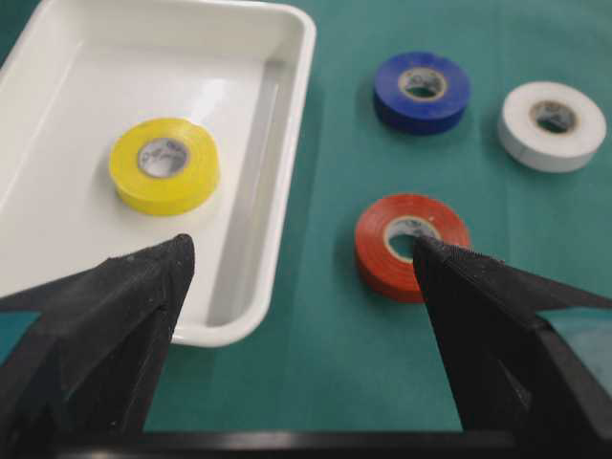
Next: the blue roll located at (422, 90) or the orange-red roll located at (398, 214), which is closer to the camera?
the orange-red roll

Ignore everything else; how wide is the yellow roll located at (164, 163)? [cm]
~7.4 cm

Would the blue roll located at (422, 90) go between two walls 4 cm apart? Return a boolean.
false

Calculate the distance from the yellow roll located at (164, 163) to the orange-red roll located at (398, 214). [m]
~0.171 m

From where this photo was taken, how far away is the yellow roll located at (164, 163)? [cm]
~44.0 cm

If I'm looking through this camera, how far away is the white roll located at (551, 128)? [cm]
~46.9 cm

